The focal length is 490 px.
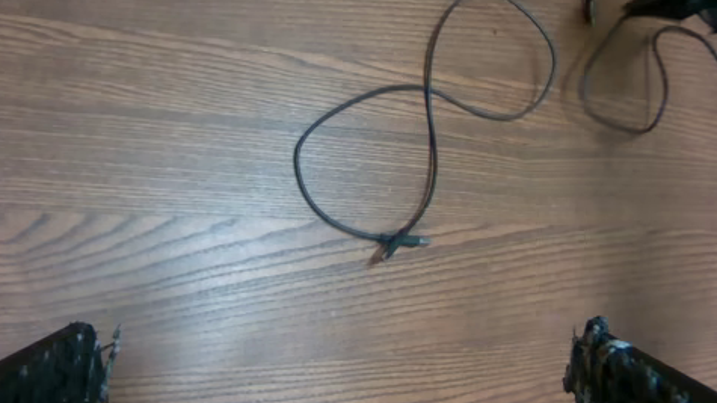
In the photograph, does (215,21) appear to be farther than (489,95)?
No

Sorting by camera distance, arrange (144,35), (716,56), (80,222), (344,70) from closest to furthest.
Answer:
(80,222), (144,35), (344,70), (716,56)

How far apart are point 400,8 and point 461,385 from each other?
0.384 meters

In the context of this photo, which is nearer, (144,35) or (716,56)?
(144,35)

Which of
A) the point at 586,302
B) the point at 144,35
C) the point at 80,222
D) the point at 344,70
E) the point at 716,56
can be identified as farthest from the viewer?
the point at 716,56

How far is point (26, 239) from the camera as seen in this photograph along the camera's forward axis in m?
0.356

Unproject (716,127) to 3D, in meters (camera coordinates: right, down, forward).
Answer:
(0.482, -0.100, 0.666)

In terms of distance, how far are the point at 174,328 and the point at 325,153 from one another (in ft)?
0.647

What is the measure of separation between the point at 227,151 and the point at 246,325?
14.8 centimetres

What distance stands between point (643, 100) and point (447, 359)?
16.76 inches

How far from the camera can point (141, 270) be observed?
38.2cm

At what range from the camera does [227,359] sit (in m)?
0.393

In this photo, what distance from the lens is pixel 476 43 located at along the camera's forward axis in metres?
0.546

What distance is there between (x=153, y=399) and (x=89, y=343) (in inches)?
12.59

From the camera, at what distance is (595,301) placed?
0.537 m

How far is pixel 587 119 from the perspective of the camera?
1.914 feet

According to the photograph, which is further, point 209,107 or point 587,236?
point 587,236

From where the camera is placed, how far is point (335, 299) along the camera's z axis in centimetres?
43.5

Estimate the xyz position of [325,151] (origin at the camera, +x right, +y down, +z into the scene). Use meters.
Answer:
(-0.031, -0.047, 0.456)

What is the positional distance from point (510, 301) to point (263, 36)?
1.162 feet

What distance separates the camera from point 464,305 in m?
0.479

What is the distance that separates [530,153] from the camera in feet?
1.782

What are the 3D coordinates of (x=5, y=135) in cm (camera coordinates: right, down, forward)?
(-27.1, -5.1, 36.3)
